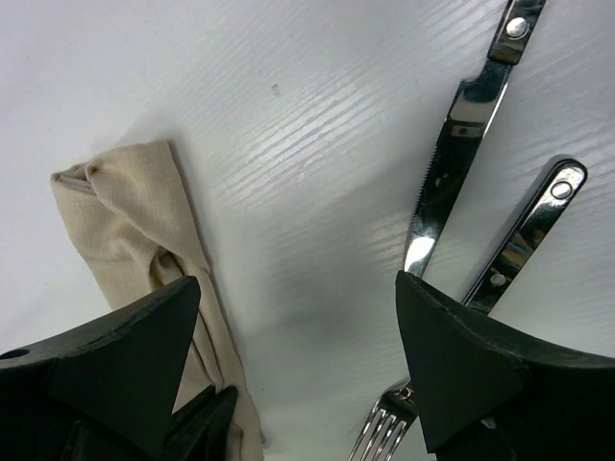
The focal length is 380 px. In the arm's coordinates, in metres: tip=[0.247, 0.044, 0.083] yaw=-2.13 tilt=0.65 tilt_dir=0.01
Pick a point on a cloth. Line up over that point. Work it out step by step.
Cloth: pixel (122, 202)
Where the gripper would land: (344, 233)
Offset right in the picture ≈ -0.127 m
Offset up in the picture ≈ 0.014 m
Picture right, in the arm's axes = (cos(yaw), sin(yaw)) = (cos(-2.13), sin(-2.13)) = (-0.531, -0.848)
Picture up, in the arm's axes = (-sin(yaw), cos(yaw)) = (0.848, -0.531)
Move = offset right · picture right + offset up · picture up = -0.127 · (-0.531, -0.848) + 0.014 · (0.848, -0.531) = (0.079, 0.100) m
New position = tip + move = (0.247, 0.044) + (0.079, 0.100) = (0.326, 0.144) m
Length of the move = √(0.079² + 0.100²) = 0.127 m
Already lined up (within 0.02 m)? 0.127 ≥ 0.02, so no
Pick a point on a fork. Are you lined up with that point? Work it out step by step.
Fork: pixel (396, 412)
Where the gripper would land: (344, 233)
Offset right in the picture ≈ 0.034 m
Offset up in the picture ≈ -0.112 m
Picture right, in the arm's axes = (cos(yaw), sin(yaw)) = (cos(-2.13), sin(-2.13)) = (-0.531, -0.848)
Picture up, in the arm's axes = (-sin(yaw), cos(yaw)) = (0.848, -0.531)
Move = offset right · picture right + offset up · picture up = 0.034 · (-0.531, -0.848) + (-0.112) · (0.848, -0.531) = (-0.113, 0.031) m
New position = tip + move = (0.247, 0.044) + (-0.113, 0.031) = (0.134, 0.075) m
Length of the move = √((-0.113)² + 0.031²) = 0.117 m
Lined up (within 0.02 m)? 0.117 ≥ 0.02, so no
